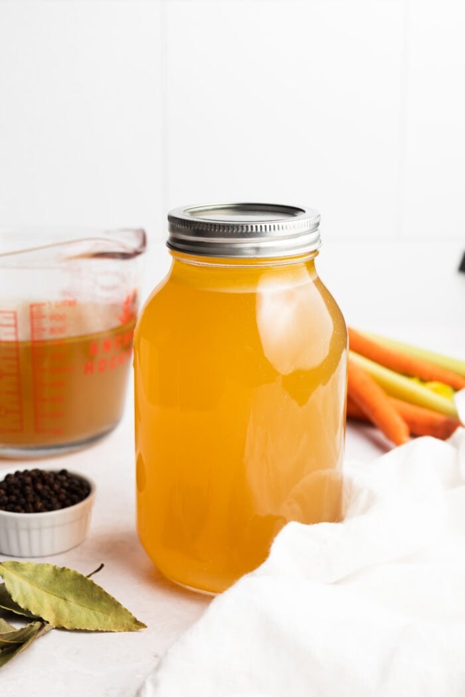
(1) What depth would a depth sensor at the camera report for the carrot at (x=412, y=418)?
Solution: 81.3 cm.
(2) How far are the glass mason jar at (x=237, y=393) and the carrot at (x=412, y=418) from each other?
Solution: 25.0 cm.
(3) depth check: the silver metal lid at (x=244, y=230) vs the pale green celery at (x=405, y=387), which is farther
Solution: The pale green celery.
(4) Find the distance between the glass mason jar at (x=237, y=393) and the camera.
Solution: 58.9 cm.
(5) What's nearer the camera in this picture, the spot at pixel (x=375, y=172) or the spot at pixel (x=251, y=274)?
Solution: The spot at pixel (x=251, y=274).
